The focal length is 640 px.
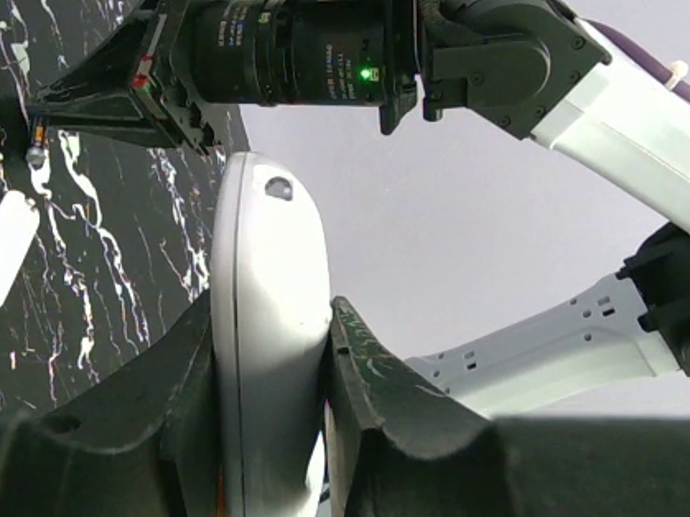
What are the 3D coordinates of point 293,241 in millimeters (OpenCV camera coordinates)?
(-9, -3, 106)

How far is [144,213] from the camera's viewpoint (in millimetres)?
469

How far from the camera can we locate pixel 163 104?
318mm

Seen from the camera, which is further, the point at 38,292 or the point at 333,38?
the point at 38,292

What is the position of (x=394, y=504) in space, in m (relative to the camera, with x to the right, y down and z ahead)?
(0.004, 0.022, 0.059)

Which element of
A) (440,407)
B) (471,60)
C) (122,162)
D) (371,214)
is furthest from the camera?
(371,214)

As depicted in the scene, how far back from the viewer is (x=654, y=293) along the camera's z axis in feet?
1.483

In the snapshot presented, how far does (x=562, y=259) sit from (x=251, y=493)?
0.755 m

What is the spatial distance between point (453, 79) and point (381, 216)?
52.5cm

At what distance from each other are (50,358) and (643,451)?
345 mm

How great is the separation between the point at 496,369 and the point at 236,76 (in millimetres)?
293

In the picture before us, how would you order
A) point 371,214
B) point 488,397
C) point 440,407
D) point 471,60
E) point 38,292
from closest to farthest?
point 440,407 → point 471,60 → point 38,292 → point 488,397 → point 371,214

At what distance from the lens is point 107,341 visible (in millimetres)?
387

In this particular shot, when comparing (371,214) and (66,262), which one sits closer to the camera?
(66,262)

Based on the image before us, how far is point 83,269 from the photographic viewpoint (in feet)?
1.233

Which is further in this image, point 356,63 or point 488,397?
point 488,397

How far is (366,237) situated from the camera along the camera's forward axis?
83.7 centimetres

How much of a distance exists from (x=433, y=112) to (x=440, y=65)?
0.029m

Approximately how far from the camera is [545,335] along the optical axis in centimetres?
48.5

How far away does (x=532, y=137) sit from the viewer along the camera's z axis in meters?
0.339

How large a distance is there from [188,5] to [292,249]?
25.9 cm

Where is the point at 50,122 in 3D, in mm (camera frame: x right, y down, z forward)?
(-173, -79, 357)

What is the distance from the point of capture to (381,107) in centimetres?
33.4
